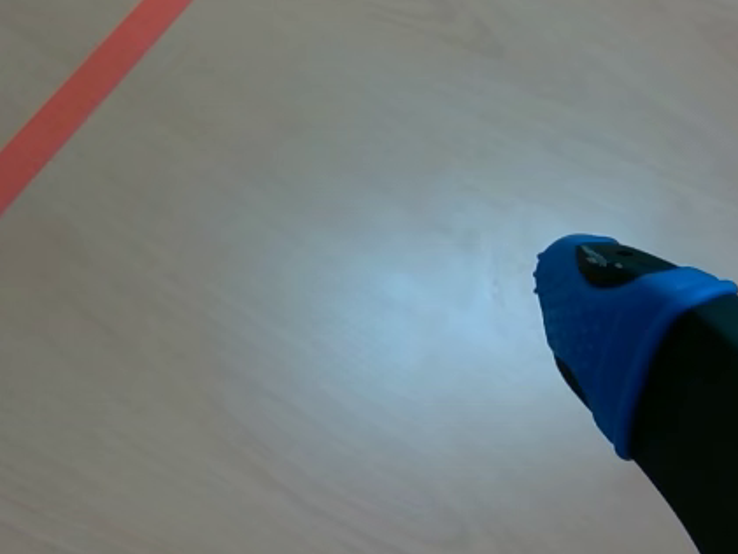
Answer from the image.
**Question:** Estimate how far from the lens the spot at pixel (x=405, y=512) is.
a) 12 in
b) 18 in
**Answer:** a

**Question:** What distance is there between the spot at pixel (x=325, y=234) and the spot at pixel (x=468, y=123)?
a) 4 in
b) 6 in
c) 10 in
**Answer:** a

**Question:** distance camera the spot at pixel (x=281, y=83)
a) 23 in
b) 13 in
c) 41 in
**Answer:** b

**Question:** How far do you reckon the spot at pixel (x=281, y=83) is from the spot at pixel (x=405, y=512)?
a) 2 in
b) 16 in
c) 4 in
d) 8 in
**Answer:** d

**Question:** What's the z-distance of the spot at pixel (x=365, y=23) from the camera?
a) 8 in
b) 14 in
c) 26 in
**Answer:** b

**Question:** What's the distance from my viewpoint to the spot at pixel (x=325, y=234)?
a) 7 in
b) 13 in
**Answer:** b

